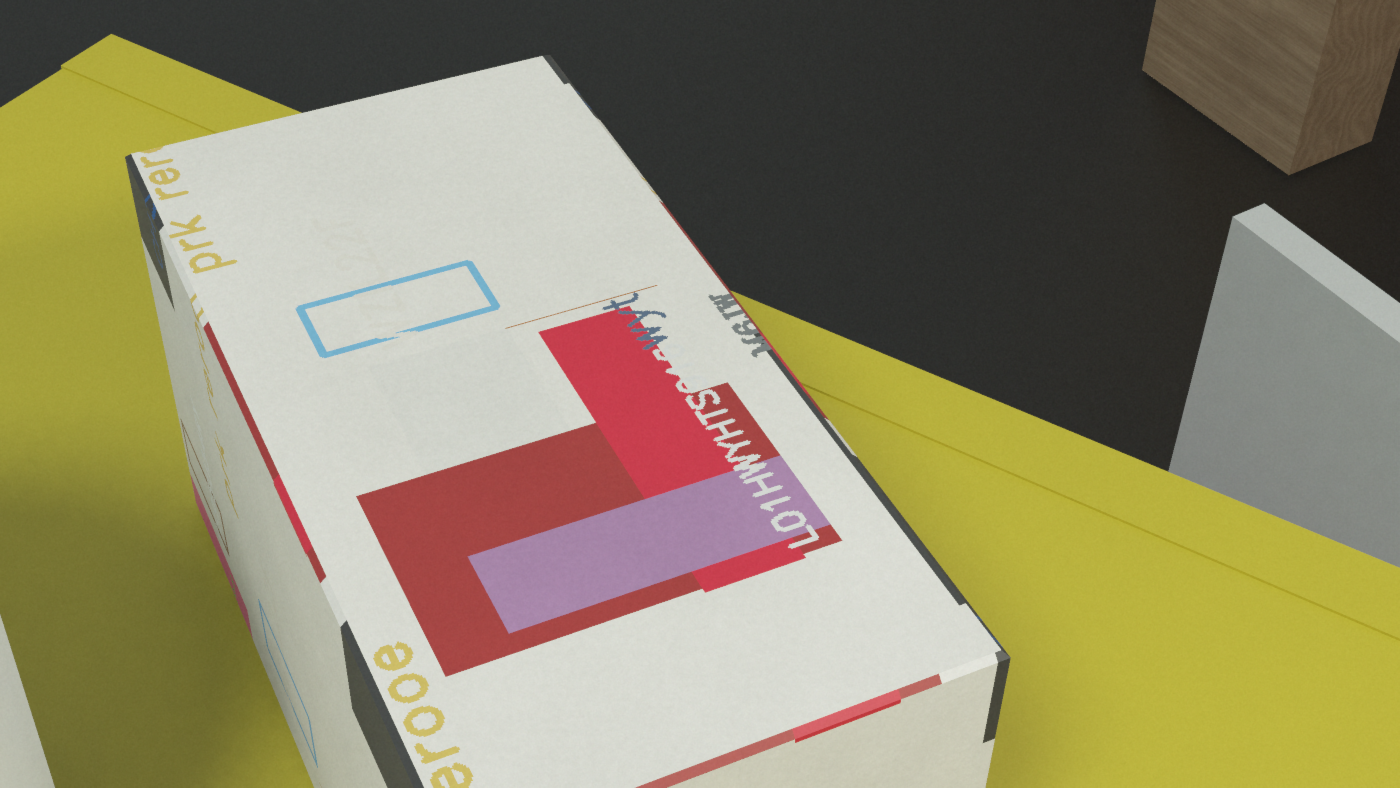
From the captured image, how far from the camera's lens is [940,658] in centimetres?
21.3

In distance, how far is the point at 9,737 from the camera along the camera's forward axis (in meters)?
0.223

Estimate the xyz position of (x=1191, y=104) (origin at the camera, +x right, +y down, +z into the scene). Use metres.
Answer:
(0.656, -0.386, 2.690)

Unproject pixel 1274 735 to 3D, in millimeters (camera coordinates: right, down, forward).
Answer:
(84, 50, 294)

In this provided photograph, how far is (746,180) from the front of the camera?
2549 mm

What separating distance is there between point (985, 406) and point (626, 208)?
9.9cm

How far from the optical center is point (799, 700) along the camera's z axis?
0.684 feet

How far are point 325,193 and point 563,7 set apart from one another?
103.39 inches

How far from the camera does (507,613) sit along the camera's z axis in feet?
0.710

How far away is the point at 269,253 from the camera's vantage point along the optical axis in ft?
0.856

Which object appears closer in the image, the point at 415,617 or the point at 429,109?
the point at 415,617

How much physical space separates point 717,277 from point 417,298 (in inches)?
1.51

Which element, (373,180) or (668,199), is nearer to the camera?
(373,180)

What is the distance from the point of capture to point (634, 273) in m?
0.260

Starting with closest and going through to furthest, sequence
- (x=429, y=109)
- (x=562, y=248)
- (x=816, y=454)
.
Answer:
(x=816, y=454)
(x=562, y=248)
(x=429, y=109)

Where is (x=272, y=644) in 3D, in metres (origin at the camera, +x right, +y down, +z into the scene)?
(-0.059, 0.035, 0.280)

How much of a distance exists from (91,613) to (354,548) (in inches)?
3.96

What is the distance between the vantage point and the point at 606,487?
231 millimetres

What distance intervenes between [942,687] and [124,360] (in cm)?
18.9

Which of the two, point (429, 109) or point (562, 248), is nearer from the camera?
point (562, 248)

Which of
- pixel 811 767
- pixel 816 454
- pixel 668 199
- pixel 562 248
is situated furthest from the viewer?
pixel 668 199

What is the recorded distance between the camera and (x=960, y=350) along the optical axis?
231.6 centimetres

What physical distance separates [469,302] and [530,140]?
3.6cm
